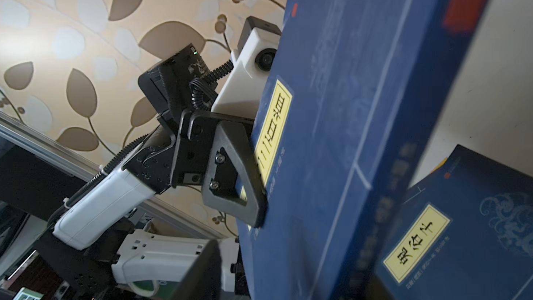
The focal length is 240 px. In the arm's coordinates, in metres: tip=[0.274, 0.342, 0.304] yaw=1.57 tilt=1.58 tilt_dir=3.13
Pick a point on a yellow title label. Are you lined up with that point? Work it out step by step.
Yellow title label: pixel (432, 222)
Spot straight below the gripper: (286, 259)
Offset right in the picture ≈ 0.004 m
Offset up in the picture ≈ 0.152 m
Picture right, in the arm's axes = (cos(yaw), sin(yaw)) = (cos(1.57), sin(1.57)) = (0.001, 1.000)
Picture up, in the arm's axes = (-sin(yaw), cos(yaw)) = (-1.000, 0.001)
Move = offset right × picture right + offset up × picture up = 0.004 × (0.001, 1.000) + 0.152 × (-1.000, 0.001) = (-0.152, 0.004) m
New position = tip + move = (0.274, 0.342) + (-0.152, 0.004) = (0.122, 0.346) m
Distance to move = √((-0.152)² + 0.004²) = 0.152 m
Lined up (within 0.02 m)? 0.152 ≥ 0.02, so no
